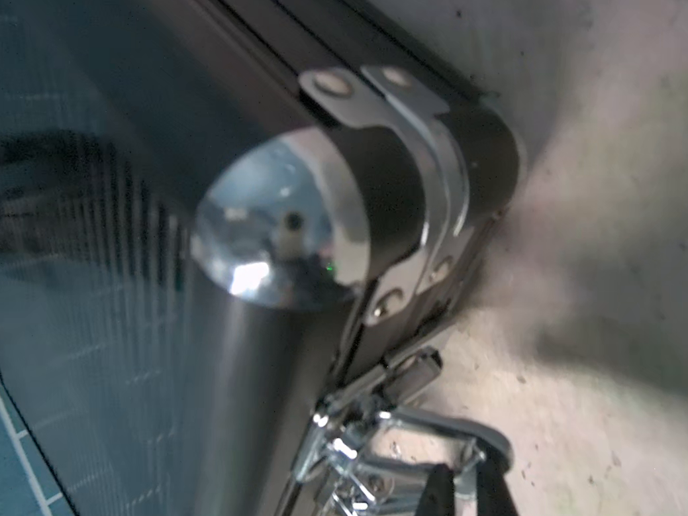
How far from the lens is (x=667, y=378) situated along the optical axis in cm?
8.6

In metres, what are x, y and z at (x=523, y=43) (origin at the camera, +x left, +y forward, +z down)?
(-0.038, 0.087, -0.043)

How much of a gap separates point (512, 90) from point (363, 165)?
0.175 ft

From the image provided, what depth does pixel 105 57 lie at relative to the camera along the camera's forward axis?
0.08 m

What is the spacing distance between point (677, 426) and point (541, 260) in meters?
0.04

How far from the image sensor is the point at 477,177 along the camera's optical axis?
0.232 ft

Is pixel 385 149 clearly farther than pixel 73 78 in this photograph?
No

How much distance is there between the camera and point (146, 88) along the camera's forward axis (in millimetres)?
71

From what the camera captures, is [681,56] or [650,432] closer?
[681,56]

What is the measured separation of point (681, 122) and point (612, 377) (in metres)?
0.06

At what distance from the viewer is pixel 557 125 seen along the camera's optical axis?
0.09m

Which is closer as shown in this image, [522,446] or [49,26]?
[49,26]

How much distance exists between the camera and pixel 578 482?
113mm

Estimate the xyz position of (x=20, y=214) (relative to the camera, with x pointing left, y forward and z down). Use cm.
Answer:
(9.1, 15.5, -1.3)

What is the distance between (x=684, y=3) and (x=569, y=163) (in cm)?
3.4

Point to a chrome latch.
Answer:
(433,420)

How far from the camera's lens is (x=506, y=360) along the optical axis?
11.8 cm

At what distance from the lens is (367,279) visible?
6.2 cm
